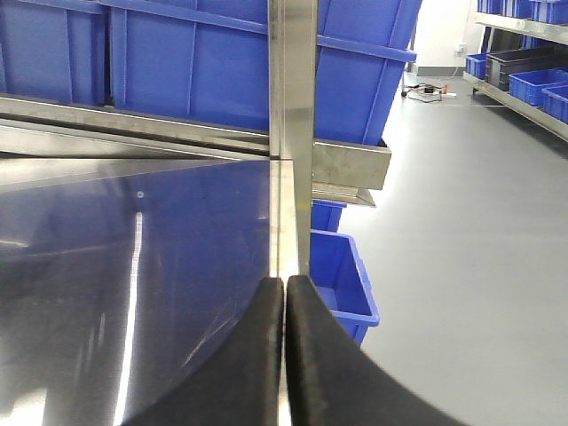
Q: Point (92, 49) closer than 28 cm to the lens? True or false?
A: False
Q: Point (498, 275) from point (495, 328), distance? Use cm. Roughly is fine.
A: 33
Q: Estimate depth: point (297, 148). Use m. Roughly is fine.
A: 0.64
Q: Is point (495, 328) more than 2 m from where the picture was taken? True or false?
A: False
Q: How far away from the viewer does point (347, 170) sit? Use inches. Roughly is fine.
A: 28
